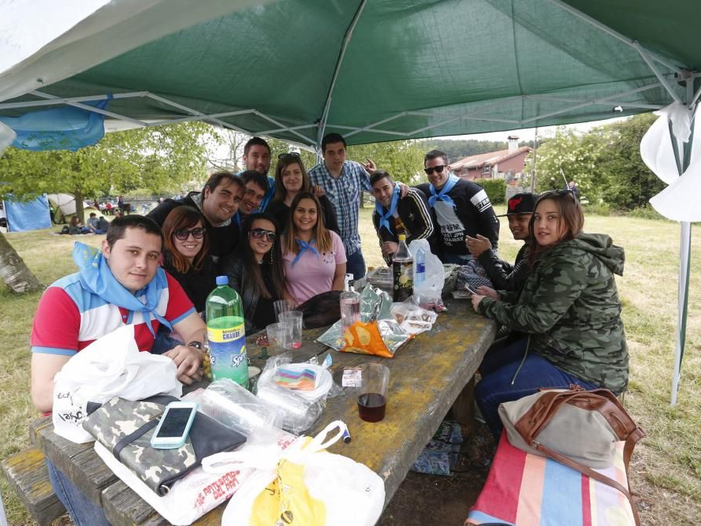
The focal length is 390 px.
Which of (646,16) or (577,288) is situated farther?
(646,16)

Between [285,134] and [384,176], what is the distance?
1901 mm

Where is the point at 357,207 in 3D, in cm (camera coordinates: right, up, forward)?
(9, 68, 480)

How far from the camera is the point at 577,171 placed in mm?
22424

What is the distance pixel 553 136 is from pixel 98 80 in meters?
28.4

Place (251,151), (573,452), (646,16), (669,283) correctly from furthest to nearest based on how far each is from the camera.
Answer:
(669,283), (251,151), (646,16), (573,452)

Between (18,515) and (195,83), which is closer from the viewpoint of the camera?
(18,515)

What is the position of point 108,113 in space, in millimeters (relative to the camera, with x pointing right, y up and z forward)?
(-2019, 1243, 3197)

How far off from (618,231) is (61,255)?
18951mm

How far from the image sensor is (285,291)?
3056mm

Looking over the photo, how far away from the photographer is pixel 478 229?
412cm

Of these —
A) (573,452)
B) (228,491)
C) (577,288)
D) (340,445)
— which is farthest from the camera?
(577,288)

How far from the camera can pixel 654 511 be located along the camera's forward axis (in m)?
2.40

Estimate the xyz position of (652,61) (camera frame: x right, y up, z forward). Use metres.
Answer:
(2.48, 1.65, 3.24)

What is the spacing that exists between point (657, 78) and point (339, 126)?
11.0 ft

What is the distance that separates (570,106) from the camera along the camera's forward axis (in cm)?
418

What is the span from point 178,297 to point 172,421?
103cm

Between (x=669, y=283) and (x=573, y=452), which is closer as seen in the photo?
(x=573, y=452)

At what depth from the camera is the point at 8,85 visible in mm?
1581

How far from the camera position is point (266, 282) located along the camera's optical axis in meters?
2.95

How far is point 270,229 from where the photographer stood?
2.80m

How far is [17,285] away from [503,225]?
16.3 m

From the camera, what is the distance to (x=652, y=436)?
3101 mm
